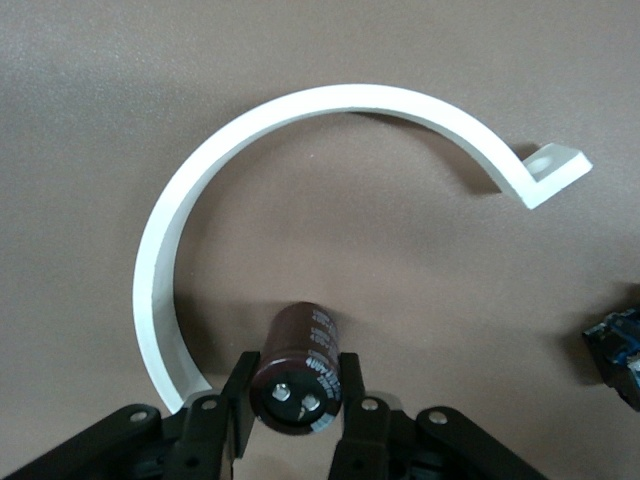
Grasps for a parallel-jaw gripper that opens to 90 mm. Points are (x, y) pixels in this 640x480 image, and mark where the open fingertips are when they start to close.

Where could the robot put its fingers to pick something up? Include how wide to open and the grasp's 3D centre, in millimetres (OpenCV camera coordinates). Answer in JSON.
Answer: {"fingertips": [[231, 89], [285, 166]], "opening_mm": 33, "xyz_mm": [-23, -42, 141]}

